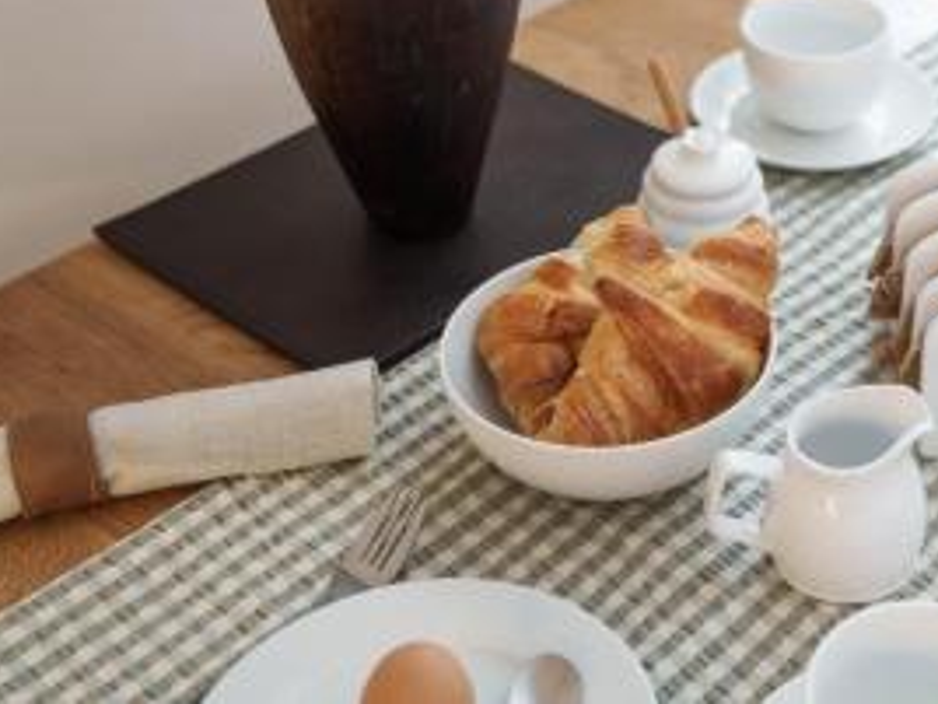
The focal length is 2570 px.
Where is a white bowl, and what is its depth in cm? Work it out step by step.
Pixel: (579, 457)
Edges: (442, 376), (708, 464)
Apparent size = sqrt((708 - 442)^2 + (464 - 376)^2) = 280 px
True size: about 12.3 cm
Distance from the camera = focal length * true size / apparent size = 2570 * 12.3 / 280 = 112.9 cm
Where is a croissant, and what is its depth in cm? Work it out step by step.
Pixel: (635, 334)
Edges: (498, 390), (775, 274)
Apparent size = sqrt((775 - 498)^2 + (390 - 274)^2) = 300 px
True size: about 13.3 cm
Distance from the camera = focal length * true size / apparent size = 2570 * 13.3 / 300 = 113.9 cm
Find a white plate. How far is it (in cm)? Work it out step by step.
Pixel: (446, 621)
Edges: (218, 681), (621, 639)
Apparent size = sqrt((621 - 218)^2 + (681 - 639)^2) = 405 px
True size: about 16.9 cm
Distance from the camera = focal length * true size / apparent size = 2570 * 16.9 / 405 = 107.2 cm
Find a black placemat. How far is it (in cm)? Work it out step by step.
Pixel: (355, 271)
Edges: (152, 271), (649, 152)
Apparent size = sqrt((649 - 152)^2 + (271 - 152)^2) = 511 px
True size: about 26.6 cm
Distance from the camera = focal length * true size / apparent size = 2570 * 26.6 / 511 = 133.8 cm
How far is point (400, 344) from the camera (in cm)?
125.5
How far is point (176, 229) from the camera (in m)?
1.337
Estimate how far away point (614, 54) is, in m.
1.525
